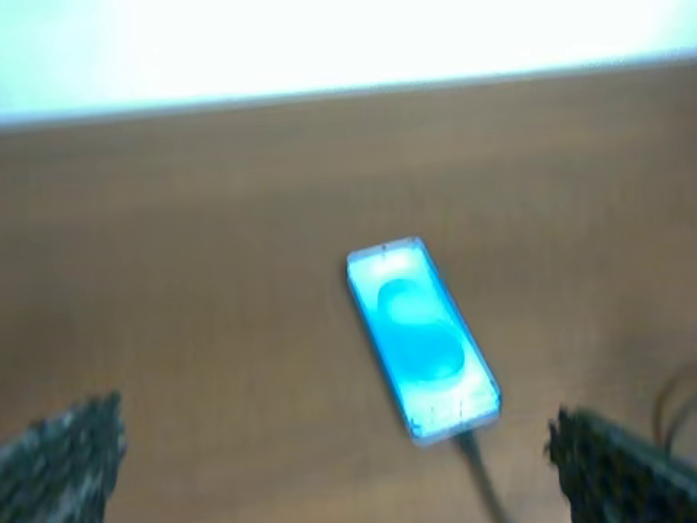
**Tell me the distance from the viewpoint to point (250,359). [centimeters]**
I'd estimate 36.8 cm.

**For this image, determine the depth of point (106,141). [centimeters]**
48.5 cm from the camera.

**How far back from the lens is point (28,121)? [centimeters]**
49.4 cm, roughly.

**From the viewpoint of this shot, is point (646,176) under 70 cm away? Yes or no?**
Yes.

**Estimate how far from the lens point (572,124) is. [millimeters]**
That's 553 mm.

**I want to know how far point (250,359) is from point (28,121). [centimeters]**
They're about 36.8 cm apart.

